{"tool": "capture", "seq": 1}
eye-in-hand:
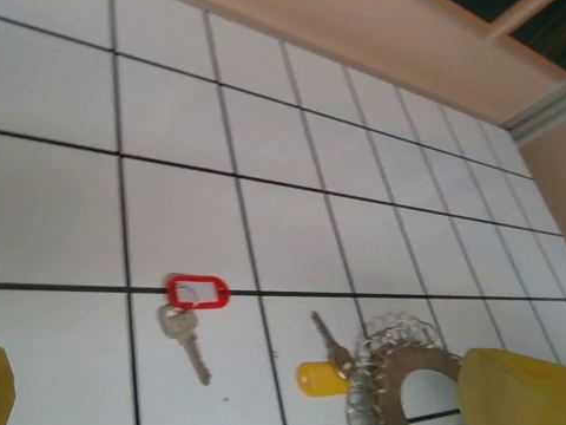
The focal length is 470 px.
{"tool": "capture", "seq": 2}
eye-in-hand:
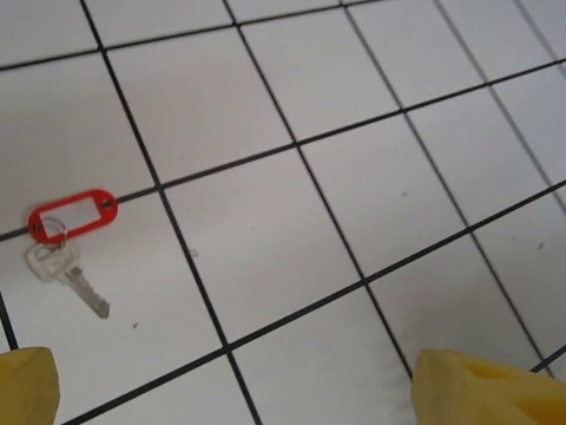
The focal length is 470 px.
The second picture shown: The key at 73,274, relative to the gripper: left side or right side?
For alignment with the key at 73,274, the direction of travel is left.
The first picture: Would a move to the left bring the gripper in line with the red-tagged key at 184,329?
Yes.
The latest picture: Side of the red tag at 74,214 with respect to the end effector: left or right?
Horizontally, the red tag at 74,214 is offset from the gripper to the left.
